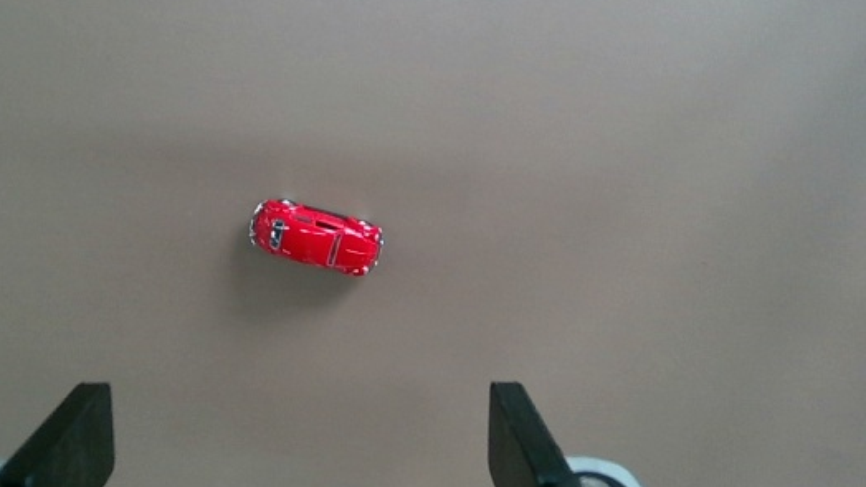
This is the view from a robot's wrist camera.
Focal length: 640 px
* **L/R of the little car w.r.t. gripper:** left
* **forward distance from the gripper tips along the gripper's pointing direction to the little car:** 35.0cm
